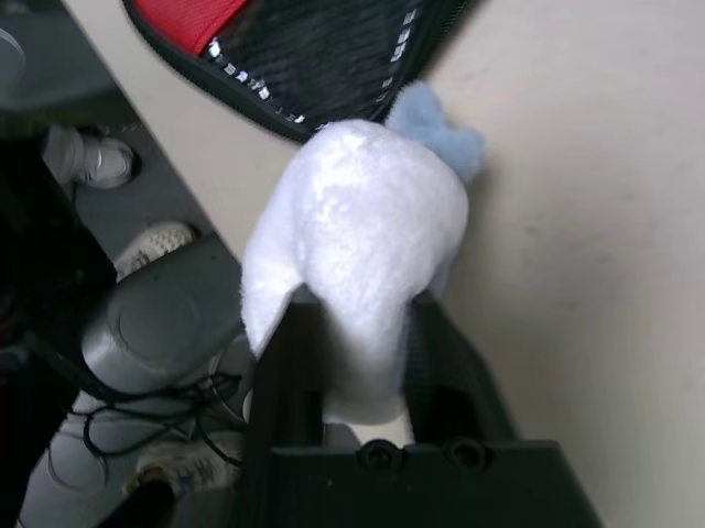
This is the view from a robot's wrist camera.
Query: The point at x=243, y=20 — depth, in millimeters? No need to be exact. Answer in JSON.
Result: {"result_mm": 180}
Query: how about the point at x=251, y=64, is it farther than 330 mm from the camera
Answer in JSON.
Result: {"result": false}
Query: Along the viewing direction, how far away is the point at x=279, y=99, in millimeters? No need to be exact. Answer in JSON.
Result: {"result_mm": 183}
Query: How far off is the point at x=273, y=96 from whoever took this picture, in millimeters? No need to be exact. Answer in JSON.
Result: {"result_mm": 183}
